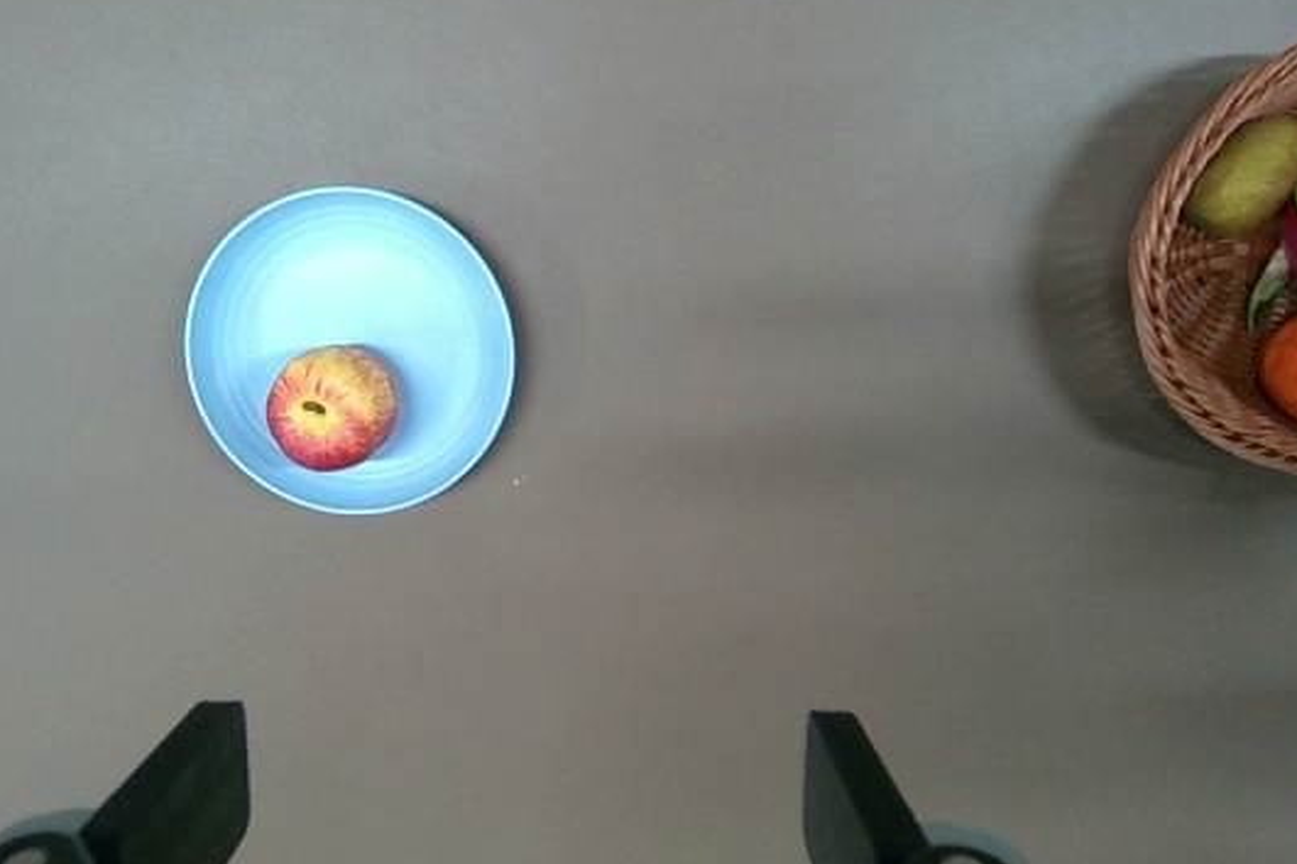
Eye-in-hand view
Query: Which word should go in the gap of 'in real life, the blue plate near x=360, y=268 is ___ than the apple near x=331, y=397', bigger or smaller?
Result: Bigger
Query: To describe the apple near x=331, y=397 compared to the blue plate near x=360, y=268 in real life, which word is accurate, bigger or smaller?
Result: Smaller
